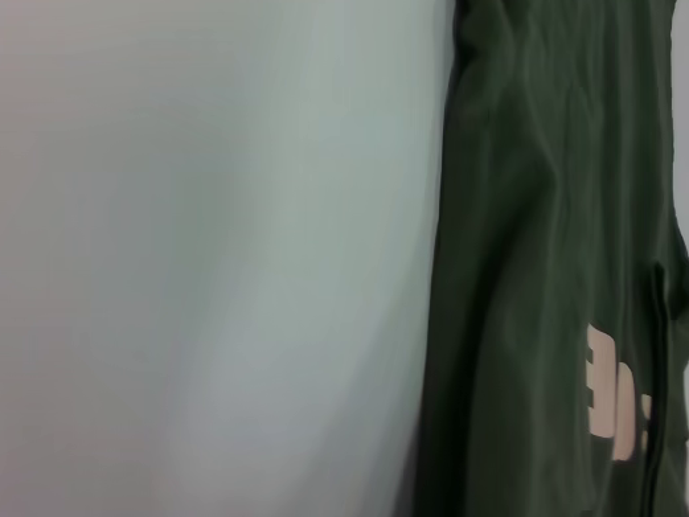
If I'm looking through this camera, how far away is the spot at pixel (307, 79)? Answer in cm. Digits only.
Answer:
18.2
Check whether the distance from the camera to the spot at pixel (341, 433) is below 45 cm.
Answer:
yep
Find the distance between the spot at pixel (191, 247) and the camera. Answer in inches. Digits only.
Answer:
5.6
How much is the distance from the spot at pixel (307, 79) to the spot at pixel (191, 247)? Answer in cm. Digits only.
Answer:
5.9
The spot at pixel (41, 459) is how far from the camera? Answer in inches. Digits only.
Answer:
4.4
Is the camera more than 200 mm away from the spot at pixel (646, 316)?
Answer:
yep
